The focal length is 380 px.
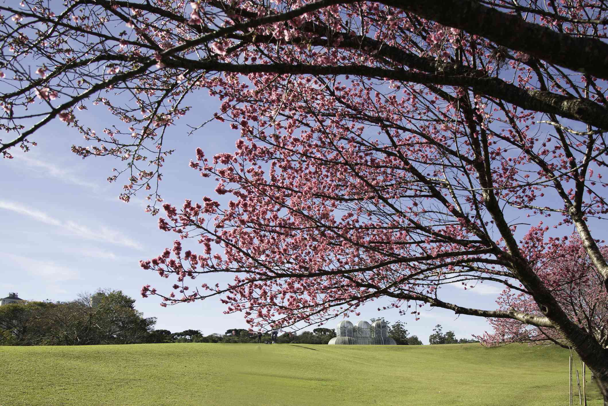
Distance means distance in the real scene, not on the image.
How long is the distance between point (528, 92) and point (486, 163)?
264cm

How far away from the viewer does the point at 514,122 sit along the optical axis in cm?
789

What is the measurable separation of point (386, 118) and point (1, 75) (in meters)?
5.38

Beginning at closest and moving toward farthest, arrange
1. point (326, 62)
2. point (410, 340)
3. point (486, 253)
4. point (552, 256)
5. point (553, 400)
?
point (326, 62)
point (486, 253)
point (552, 256)
point (553, 400)
point (410, 340)

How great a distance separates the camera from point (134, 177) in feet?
18.8

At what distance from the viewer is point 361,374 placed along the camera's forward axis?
71.8 feet

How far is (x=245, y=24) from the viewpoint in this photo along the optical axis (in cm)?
270

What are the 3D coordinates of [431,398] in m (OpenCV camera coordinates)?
(5.33, 8.19, 15.87)

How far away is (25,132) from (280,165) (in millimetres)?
4701

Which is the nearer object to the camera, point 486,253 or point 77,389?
point 486,253

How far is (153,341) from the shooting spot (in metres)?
39.0

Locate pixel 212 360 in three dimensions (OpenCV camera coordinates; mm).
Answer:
(-4660, 8019, 19250)

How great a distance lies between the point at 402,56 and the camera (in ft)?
13.9

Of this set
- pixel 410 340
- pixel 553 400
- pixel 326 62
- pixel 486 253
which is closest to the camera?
pixel 326 62

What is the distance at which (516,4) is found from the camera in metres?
5.05

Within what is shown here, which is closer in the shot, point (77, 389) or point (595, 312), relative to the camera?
point (77, 389)

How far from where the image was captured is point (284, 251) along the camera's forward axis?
305 inches

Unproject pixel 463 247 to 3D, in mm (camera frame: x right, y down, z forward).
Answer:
(3305, 920, 7820)

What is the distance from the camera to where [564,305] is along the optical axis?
14.3 meters

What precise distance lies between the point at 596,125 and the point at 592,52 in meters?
0.84

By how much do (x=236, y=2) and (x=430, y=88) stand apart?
3.01m

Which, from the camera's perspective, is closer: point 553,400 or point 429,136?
point 429,136

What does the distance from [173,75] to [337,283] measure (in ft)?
15.7
